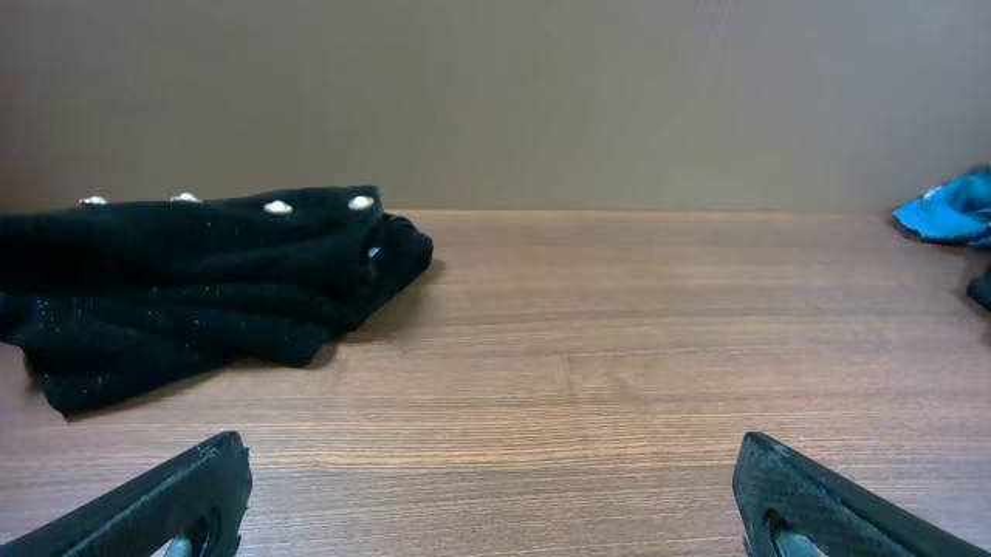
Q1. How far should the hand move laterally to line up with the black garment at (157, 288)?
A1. 9.1 in to the left

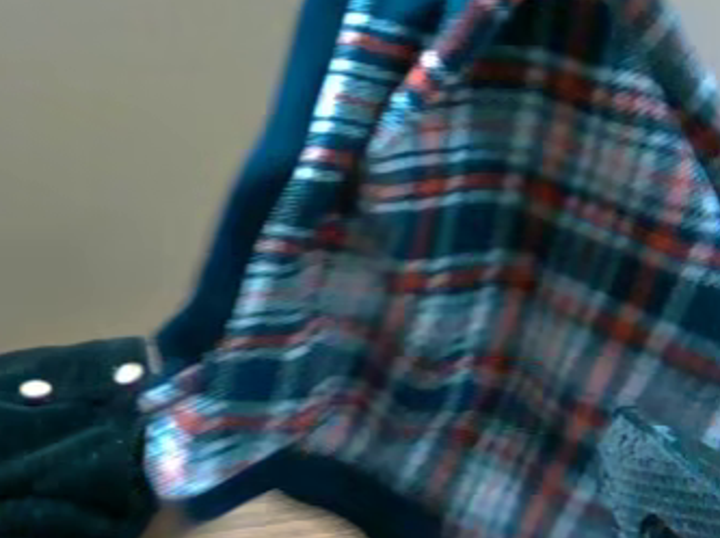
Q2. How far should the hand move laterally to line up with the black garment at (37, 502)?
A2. 5.8 in to the left

